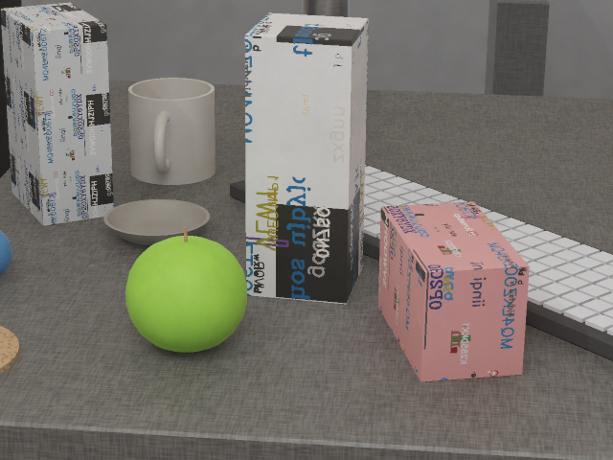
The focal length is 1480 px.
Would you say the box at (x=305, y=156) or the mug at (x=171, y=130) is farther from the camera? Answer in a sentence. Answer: Measured from the camera, the farther of the box at (x=305, y=156) and the mug at (x=171, y=130) is the mug.
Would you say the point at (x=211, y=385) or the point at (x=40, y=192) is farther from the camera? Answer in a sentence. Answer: Measured from the camera, the farther of the point at (x=211, y=385) and the point at (x=40, y=192) is the point at (x=40, y=192).
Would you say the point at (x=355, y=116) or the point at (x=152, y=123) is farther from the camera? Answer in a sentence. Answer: Measured from the camera, the farther of the point at (x=355, y=116) and the point at (x=152, y=123) is the point at (x=152, y=123).
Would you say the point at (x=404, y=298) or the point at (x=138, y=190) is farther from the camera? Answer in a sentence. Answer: Measured from the camera, the farther of the point at (x=404, y=298) and the point at (x=138, y=190) is the point at (x=138, y=190).
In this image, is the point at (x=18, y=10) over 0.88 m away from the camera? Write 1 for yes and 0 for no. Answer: 1
